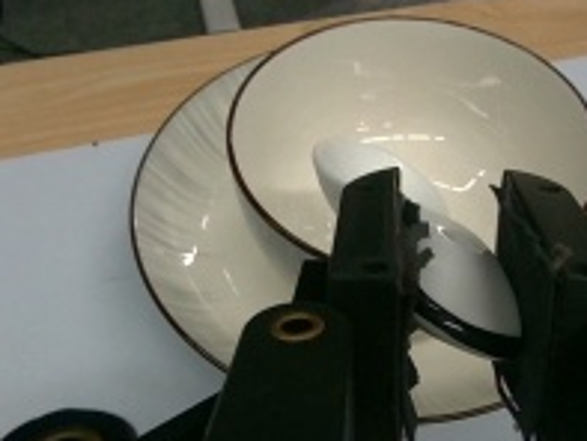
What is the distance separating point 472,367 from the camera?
7.58 inches

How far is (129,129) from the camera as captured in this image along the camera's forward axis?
1.097ft

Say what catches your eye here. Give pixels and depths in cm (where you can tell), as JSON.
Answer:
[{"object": "matching plate", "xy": [192, 251], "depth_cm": 23.8}, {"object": "cream bowl", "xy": [427, 96], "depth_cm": 23.6}, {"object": "white spoon", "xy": [353, 165]}]

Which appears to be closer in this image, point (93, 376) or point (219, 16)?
point (93, 376)

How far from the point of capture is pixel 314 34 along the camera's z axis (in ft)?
0.732

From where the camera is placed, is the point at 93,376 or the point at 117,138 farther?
the point at 117,138

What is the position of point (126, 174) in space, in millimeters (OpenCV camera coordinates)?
(-69, -20, 287)

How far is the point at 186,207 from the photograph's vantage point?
0.246 m

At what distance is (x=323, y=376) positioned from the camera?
0.064 meters

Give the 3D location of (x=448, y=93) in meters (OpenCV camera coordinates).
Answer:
(0.058, -0.047, 0.234)

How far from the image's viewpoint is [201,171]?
256 millimetres

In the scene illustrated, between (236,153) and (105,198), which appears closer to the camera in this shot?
(236,153)

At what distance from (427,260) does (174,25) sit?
1.497 m

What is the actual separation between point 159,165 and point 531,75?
138 mm

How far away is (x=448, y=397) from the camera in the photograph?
0.184 metres

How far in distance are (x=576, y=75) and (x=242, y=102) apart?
0.201 meters

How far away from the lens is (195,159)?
0.840 feet
